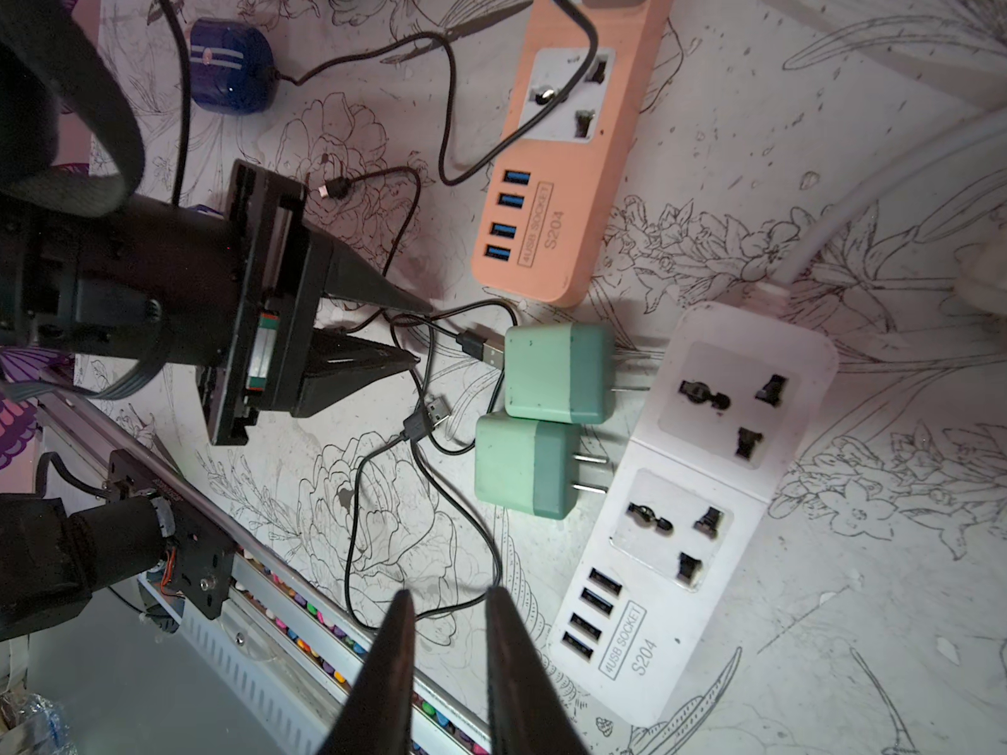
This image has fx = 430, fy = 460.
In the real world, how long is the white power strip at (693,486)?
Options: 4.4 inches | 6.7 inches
6.7 inches
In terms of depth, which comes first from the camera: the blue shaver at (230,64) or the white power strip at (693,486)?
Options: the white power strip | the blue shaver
the white power strip
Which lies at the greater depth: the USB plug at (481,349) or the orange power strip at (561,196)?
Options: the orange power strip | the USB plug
the USB plug
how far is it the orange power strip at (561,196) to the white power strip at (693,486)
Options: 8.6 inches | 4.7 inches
4.7 inches
